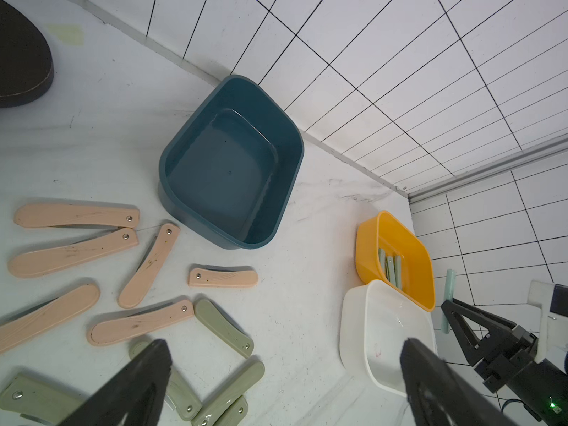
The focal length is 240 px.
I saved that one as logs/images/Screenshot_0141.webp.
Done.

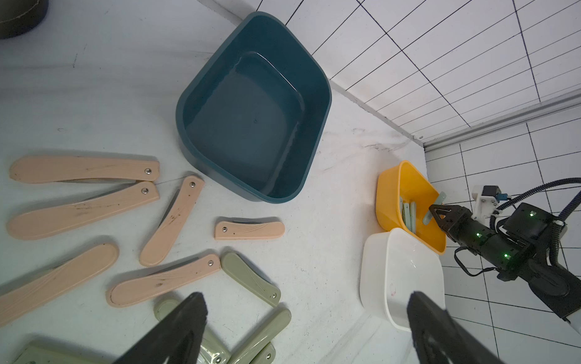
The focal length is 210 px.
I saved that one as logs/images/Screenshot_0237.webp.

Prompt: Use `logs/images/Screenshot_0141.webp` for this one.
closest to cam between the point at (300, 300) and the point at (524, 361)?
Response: The point at (524, 361).

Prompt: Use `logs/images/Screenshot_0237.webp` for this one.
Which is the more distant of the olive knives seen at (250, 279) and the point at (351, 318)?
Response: The point at (351, 318).

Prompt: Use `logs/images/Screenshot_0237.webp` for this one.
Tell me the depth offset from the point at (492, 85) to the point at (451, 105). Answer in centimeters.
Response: 7.6 cm.

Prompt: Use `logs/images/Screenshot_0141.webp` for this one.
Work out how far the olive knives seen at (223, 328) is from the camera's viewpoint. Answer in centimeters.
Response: 30.1 cm.

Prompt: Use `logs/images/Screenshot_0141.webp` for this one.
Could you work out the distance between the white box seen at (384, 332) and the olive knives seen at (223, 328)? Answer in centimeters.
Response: 37.4 cm.

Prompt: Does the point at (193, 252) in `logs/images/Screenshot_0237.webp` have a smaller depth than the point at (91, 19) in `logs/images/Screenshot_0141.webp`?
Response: Yes.

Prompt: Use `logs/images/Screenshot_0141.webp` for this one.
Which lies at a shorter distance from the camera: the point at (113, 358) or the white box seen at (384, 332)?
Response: The point at (113, 358).

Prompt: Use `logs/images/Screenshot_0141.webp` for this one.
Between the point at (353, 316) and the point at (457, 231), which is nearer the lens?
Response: The point at (353, 316).

